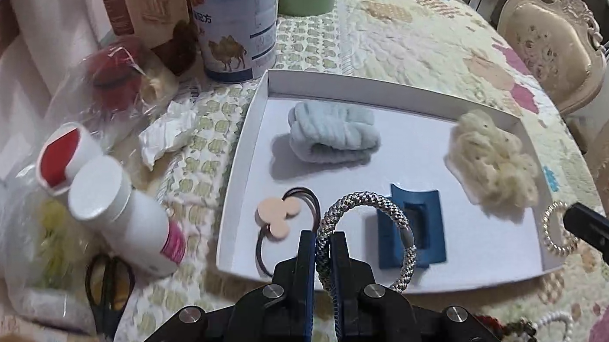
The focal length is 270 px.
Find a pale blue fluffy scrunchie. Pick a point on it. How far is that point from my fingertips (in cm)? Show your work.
Where the fingertips would meet: pixel (319, 246), depth ≈ 13.1 cm
Pale blue fluffy scrunchie: pixel (327, 132), depth ≈ 21.6 cm
Ahead = object depth - fingertip depth = 21.6 - 13.1 = 8.5 cm
Right of the fingertips ≈ 0.6 cm
Down from the fingertips ≈ -7.1 cm
Straight-line distance = √(ahead² + right² + down²) = √(8.5² + 0.6² + (-7.1)²) = 11.1 cm
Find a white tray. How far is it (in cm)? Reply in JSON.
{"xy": [488, 250], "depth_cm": 21.9}
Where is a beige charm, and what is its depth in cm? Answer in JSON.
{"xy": [271, 211], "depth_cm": 21.4}
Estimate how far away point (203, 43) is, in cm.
25.7
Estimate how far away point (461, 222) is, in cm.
23.2
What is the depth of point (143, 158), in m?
0.209
